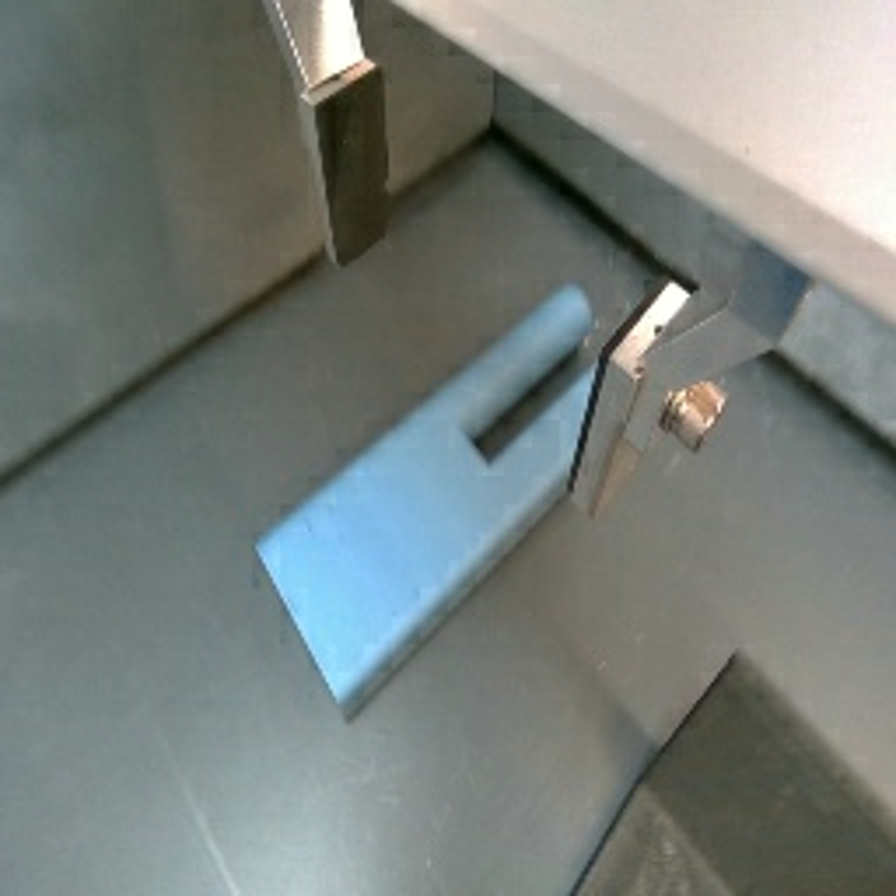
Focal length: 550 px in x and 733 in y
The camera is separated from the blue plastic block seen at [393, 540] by 17.9cm.
